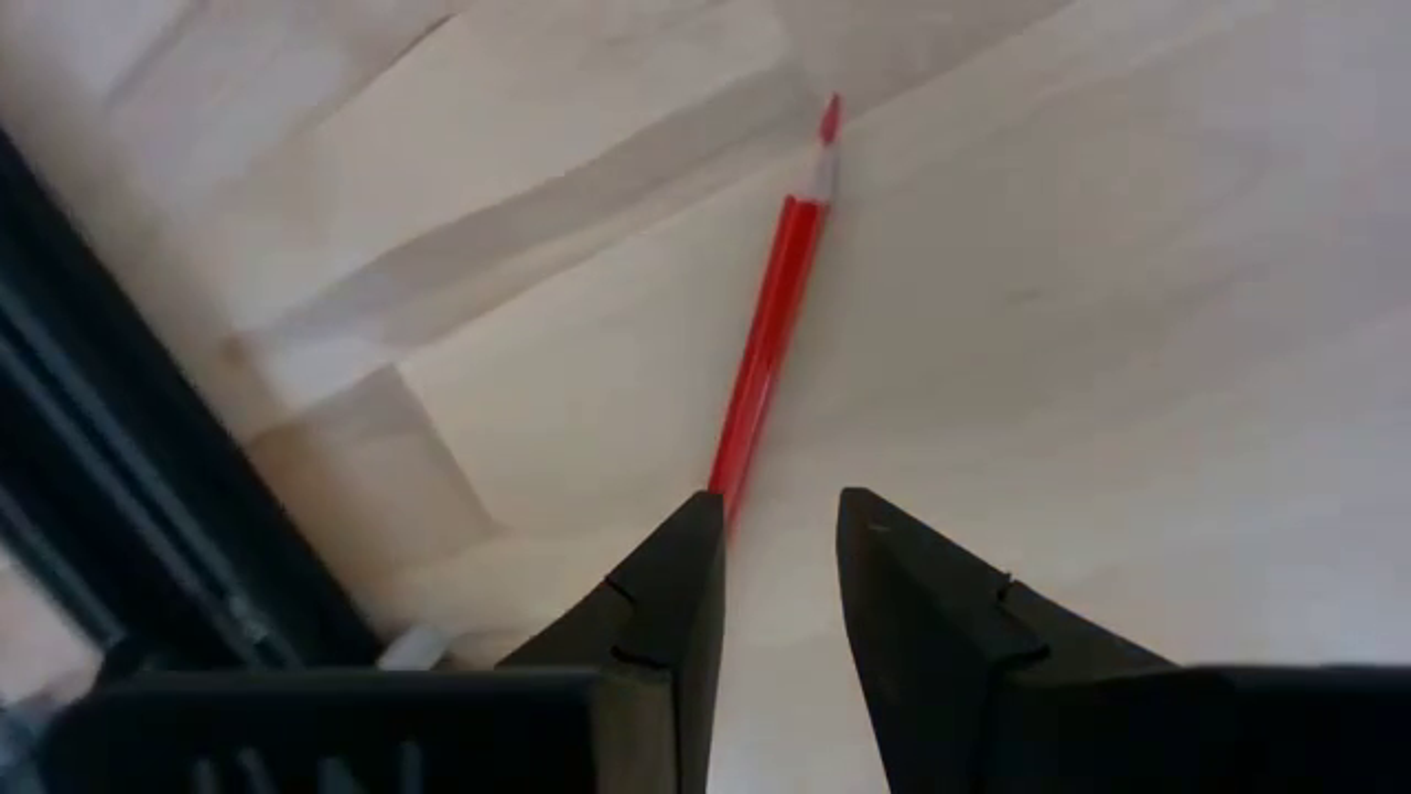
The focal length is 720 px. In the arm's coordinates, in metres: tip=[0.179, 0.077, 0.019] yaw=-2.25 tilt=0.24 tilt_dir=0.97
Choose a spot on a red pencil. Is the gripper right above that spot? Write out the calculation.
Red pencil: at (805, 206)
Where the gripper would land: (804, 445)
Error right in the image ≈ -0.002 m
Error up in the image ≈ 0.045 m
Image right, in the arm's axes = (cos(yaw), sin(yaw)) = (cos(-2.25), sin(-2.25)) = (-0.628, -0.778)
Image up, in the arm's axes = (-sin(yaw), cos(yaw)) = (0.778, -0.628)
Move = error right × image right + error up × image up = -0.002 × (-0.628, -0.778) + 0.045 × (0.778, -0.628) = (0.036, -0.027) m
Target = tip + move = (0.179, 0.077) + (0.036, -0.027) = (0.215, 0.050) m
Length of the move = √(0.036² + (-0.027)²) = 0.045 m
Lined up (within 0.02 m)? 0.045 ≥ 0.02, so no
